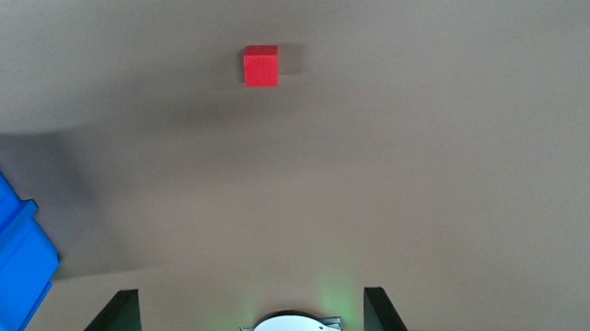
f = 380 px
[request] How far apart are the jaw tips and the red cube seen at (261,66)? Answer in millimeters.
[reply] About 281 mm.
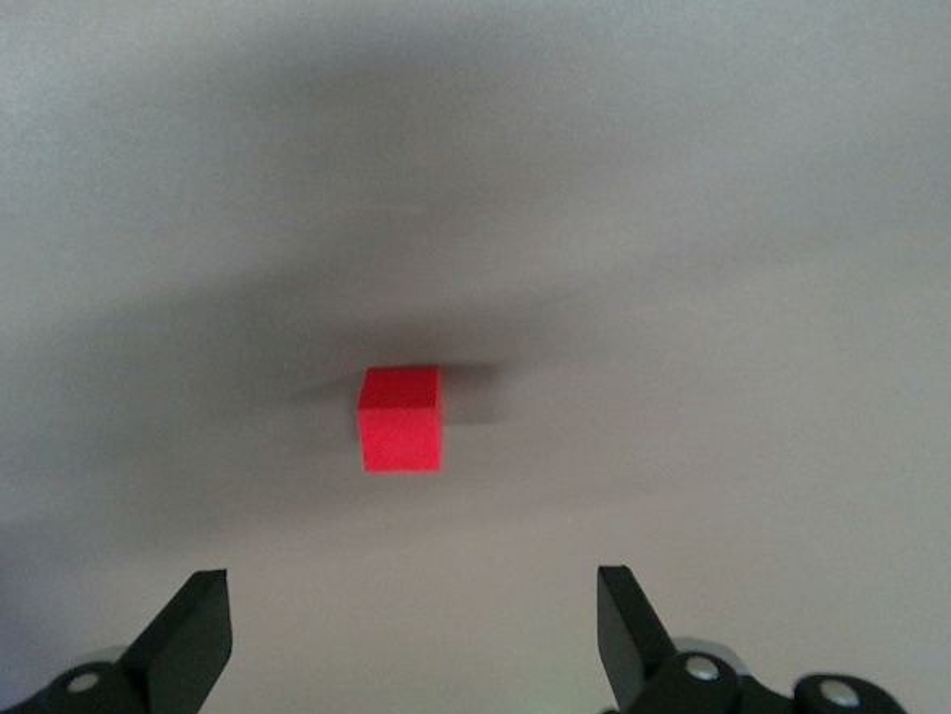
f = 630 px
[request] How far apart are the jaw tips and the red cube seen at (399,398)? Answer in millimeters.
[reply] About 121 mm.
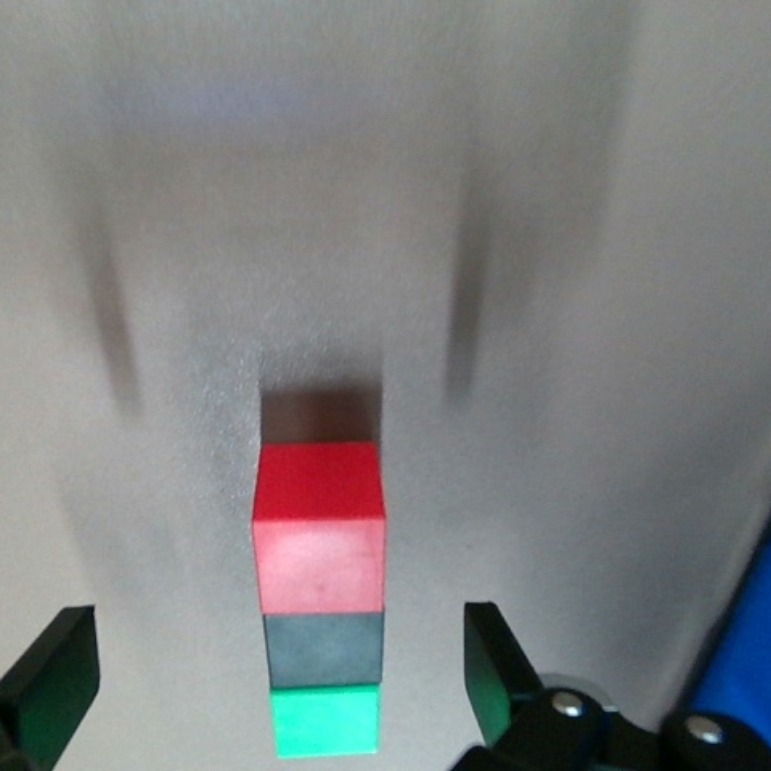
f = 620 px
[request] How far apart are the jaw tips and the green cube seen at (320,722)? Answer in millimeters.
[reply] About 59 mm.
